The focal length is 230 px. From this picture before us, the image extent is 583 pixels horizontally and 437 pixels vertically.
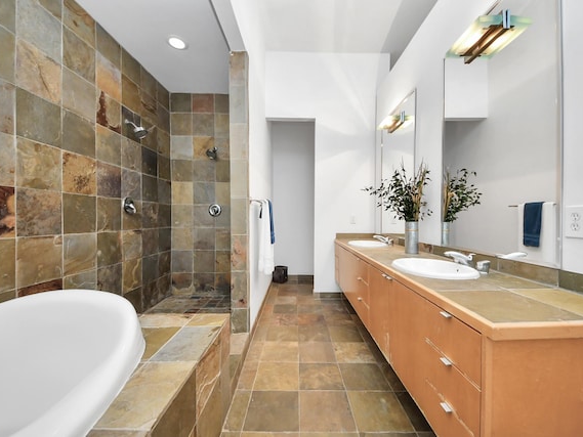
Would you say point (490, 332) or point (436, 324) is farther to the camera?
point (436, 324)

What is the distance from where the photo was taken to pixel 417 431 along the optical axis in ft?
3.71

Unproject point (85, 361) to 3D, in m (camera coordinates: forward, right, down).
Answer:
(0.88, -0.75, 0.52)

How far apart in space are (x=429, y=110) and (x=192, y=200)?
8.57ft

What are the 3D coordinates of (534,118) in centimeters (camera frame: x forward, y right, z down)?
(100, 107, -44)

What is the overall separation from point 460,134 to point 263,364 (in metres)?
2.01

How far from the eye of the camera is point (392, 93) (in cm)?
236

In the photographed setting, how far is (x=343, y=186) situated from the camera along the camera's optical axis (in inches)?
110

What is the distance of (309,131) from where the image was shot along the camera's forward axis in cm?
350

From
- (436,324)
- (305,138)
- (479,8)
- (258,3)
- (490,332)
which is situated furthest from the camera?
(305,138)

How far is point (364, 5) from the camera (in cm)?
205

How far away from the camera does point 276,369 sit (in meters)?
1.59

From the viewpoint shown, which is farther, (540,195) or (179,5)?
(179,5)

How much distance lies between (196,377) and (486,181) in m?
1.65

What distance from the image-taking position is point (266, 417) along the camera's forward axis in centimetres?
124

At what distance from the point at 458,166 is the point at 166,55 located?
2666mm

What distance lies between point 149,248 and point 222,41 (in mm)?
2113

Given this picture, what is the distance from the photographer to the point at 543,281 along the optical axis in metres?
0.97

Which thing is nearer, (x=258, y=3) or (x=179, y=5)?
(x=179, y=5)

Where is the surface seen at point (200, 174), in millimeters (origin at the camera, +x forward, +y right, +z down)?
(2872, -1095, -532)

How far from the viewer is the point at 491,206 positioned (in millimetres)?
1234

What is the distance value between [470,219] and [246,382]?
1711mm

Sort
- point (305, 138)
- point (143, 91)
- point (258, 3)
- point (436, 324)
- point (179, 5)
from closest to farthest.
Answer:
point (436, 324), point (179, 5), point (258, 3), point (143, 91), point (305, 138)
